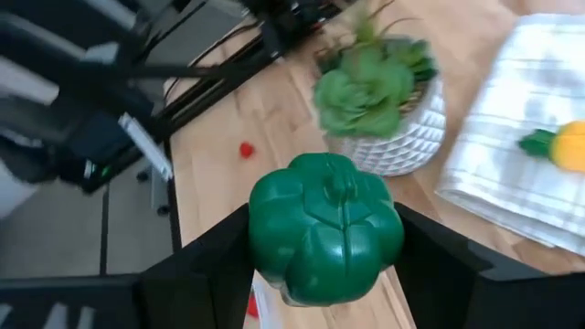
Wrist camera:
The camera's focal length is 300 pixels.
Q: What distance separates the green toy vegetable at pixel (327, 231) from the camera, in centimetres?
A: 7.6
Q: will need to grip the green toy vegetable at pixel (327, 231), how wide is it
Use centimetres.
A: 4.2
